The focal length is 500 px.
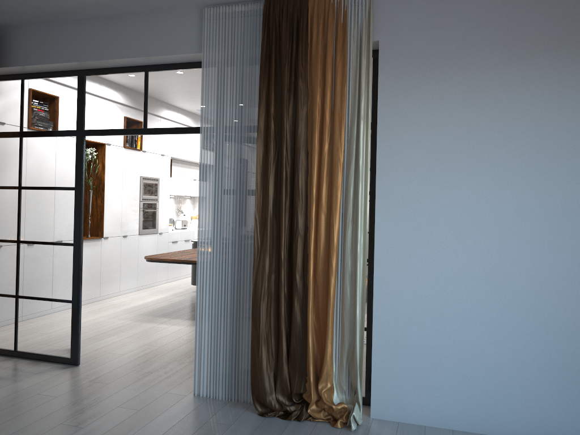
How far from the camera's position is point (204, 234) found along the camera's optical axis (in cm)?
395

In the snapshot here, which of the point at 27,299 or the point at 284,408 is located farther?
the point at 27,299

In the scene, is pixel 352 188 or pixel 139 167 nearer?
pixel 352 188

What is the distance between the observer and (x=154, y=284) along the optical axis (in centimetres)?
907

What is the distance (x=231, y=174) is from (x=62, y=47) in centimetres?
200

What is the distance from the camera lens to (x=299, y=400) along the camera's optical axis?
360 centimetres

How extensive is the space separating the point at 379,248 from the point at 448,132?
94cm

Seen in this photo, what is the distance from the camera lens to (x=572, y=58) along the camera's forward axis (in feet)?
10.6

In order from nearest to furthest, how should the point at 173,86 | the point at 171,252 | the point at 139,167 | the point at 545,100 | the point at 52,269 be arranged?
the point at 545,100
the point at 173,86
the point at 52,269
the point at 171,252
the point at 139,167

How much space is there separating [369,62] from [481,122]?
874 mm

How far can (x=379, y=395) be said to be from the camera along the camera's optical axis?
141 inches

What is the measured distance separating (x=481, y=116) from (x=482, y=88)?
0.64 ft

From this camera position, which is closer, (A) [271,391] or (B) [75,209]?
(A) [271,391]

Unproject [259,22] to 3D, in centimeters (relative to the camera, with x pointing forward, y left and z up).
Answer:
(383, 23, 138)

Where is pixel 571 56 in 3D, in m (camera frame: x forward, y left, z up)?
(3.24, -1.82, 0.95)

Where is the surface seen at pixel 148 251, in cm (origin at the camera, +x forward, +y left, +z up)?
(885, 250, -84)

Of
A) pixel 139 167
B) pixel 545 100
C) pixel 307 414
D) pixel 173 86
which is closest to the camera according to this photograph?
pixel 545 100

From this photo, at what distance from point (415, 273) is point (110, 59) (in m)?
3.04

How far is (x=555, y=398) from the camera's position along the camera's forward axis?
10.6ft

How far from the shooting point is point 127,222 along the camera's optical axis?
8.24 m

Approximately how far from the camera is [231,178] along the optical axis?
3862 millimetres

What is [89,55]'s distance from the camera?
170 inches

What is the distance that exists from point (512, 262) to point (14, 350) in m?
4.46
